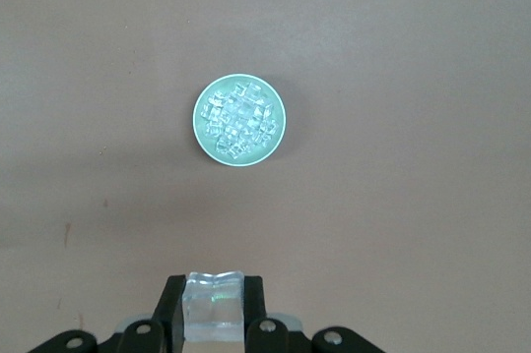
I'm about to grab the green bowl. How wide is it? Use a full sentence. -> The width across the green bowl works out to 13.5 cm.
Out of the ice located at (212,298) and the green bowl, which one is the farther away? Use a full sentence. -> In this photo, of the ice located at (212,298) and the green bowl, the more distant one is the green bowl.
